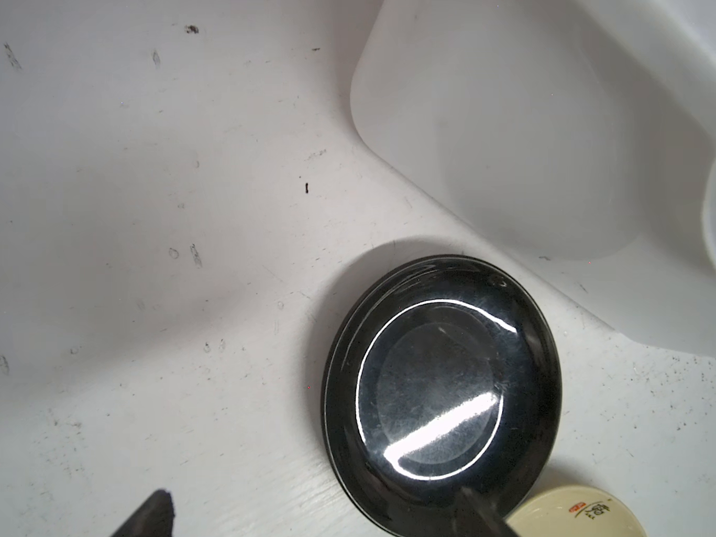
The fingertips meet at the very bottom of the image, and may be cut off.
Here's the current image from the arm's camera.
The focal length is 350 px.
The gap between the jaw tips and the black plate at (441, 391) is about 13.9 centimeters.
